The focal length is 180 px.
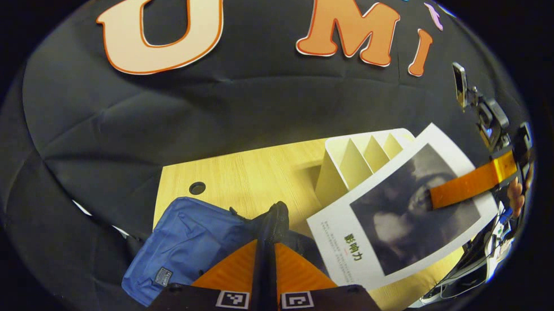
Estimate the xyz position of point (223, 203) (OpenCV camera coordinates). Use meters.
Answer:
(-0.162, 0.166, 0.520)

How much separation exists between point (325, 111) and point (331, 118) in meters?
0.057

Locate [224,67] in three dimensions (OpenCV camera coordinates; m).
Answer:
(-0.119, -0.245, 0.375)

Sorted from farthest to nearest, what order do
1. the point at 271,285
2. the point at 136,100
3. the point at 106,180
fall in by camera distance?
the point at 106,180, the point at 136,100, the point at 271,285

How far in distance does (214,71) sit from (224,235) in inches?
17.11

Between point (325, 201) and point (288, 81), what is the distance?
0.400 meters

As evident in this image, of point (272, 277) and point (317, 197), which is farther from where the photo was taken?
point (317, 197)

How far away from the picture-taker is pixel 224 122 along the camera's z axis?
541 millimetres

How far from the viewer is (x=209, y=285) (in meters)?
0.065

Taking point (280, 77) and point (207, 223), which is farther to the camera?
point (280, 77)

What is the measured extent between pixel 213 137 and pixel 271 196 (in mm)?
293

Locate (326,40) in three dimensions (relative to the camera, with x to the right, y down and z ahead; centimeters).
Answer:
(13.6, -34.4, 37.2)

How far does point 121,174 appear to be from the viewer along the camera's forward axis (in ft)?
1.528

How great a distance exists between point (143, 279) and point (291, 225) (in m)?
0.412

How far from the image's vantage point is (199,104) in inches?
17.67

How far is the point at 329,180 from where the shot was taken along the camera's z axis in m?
0.460

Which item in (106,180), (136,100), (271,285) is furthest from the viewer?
(106,180)

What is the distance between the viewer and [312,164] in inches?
26.03

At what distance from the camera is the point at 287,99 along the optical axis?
527 millimetres

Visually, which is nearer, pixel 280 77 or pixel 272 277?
pixel 272 277

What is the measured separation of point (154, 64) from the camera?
29.1 cm

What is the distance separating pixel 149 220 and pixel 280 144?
73.9 cm

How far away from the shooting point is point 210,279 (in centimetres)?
7.0
